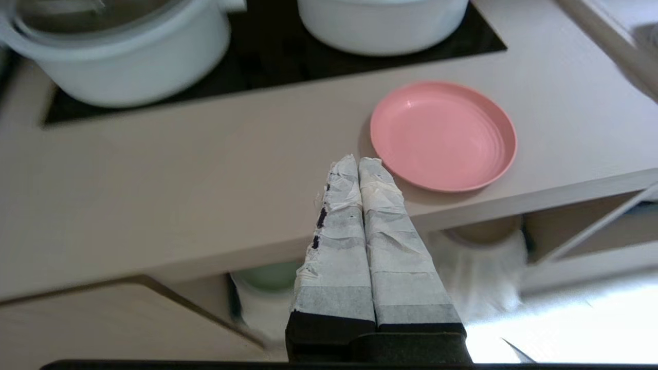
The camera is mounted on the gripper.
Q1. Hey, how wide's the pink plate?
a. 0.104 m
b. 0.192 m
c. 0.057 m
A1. b

